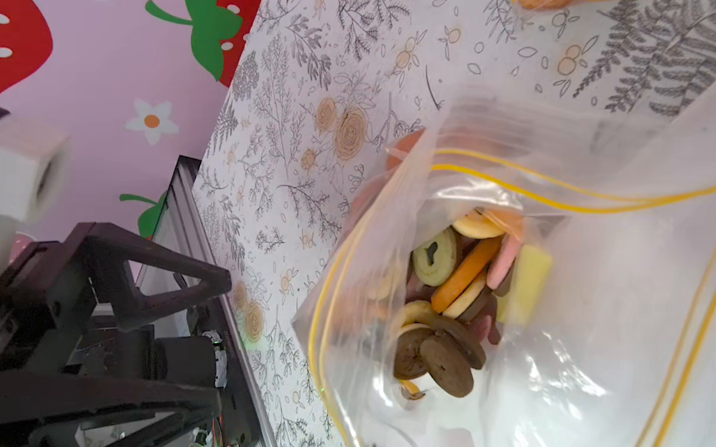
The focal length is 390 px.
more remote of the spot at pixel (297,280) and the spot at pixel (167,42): the spot at pixel (167,42)
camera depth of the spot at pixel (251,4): 52.7 centimetres
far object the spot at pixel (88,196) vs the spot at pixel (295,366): the spot at pixel (88,196)
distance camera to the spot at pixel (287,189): 37.6 centimetres
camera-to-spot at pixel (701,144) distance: 14.8 centimetres
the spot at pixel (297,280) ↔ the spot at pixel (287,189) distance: 8.3 centimetres
